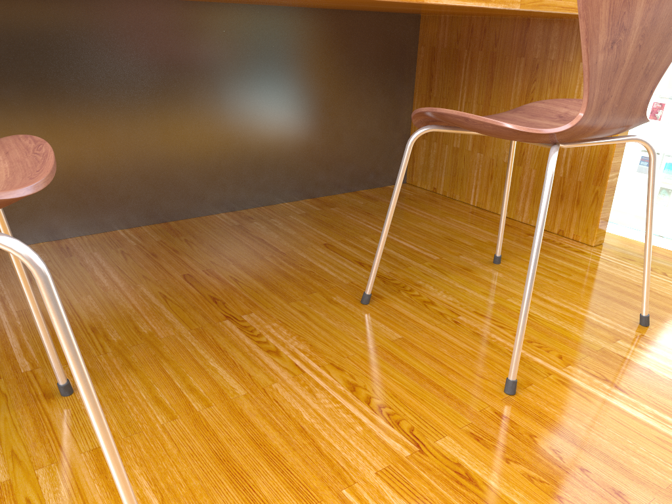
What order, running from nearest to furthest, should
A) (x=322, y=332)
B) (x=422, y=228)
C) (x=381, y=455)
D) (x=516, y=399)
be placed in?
(x=381, y=455) < (x=516, y=399) < (x=322, y=332) < (x=422, y=228)

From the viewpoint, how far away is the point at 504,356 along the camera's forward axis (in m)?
1.00

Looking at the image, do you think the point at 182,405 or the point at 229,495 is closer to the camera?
the point at 229,495

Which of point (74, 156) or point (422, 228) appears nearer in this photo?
point (74, 156)

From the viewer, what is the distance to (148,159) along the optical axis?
1492 mm

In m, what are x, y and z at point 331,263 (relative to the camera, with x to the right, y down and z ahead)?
(-0.01, 0.03, 1.36)

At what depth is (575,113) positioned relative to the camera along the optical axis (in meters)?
1.11

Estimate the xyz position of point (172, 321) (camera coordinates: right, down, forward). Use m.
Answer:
(-0.30, 0.13, 1.07)

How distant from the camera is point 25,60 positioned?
4.14ft

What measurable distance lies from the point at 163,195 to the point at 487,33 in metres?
1.02

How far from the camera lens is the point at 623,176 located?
1563mm

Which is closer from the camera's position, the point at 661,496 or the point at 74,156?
the point at 661,496

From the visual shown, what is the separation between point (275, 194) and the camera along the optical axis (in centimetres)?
176

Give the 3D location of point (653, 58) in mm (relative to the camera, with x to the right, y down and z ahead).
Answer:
(478, -291, 877)

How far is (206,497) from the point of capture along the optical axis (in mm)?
683

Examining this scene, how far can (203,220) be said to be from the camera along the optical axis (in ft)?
5.27

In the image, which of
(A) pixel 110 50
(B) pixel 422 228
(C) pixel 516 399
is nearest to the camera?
(C) pixel 516 399

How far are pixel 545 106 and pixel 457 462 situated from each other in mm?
740

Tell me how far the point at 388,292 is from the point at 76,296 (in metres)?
0.63

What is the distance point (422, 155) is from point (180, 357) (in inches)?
49.6

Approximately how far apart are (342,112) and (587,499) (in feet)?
4.43

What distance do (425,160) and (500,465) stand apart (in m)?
1.35

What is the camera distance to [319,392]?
0.88m
